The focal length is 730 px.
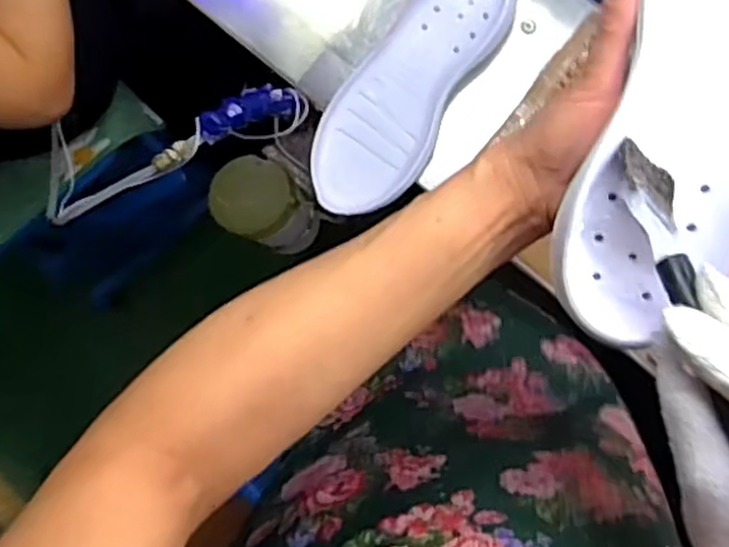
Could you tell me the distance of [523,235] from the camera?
1.194ft

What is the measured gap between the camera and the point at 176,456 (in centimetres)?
34.4

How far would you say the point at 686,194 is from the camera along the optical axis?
32.3 cm

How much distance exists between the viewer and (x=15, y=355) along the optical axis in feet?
4.033

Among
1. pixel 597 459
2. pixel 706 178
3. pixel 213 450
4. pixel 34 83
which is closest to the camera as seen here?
pixel 706 178

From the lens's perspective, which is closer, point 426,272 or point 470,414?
point 426,272

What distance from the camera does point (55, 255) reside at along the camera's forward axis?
1.198 m

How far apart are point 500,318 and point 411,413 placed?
0.468ft

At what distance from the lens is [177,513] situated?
33.6cm

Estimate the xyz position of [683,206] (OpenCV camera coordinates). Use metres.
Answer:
(0.151, -0.030, 0.326)

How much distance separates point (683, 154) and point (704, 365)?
10.3 centimetres

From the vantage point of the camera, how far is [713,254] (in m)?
0.326

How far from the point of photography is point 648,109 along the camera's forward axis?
30.8 cm

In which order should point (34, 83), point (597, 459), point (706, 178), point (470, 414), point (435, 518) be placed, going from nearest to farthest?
1. point (706, 178)
2. point (435, 518)
3. point (597, 459)
4. point (470, 414)
5. point (34, 83)

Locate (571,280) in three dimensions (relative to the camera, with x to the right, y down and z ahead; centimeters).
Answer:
(9.7, 0.3, 33.1)

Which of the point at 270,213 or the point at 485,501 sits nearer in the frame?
the point at 485,501

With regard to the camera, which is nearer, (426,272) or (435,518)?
(426,272)

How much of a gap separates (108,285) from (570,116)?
105.2cm

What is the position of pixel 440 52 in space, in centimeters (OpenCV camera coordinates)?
(6.8, -19.4, 62.3)

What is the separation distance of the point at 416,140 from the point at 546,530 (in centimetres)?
34.1

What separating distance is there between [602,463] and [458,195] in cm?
21.7

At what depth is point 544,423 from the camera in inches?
19.91

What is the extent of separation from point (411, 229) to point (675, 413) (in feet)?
0.474
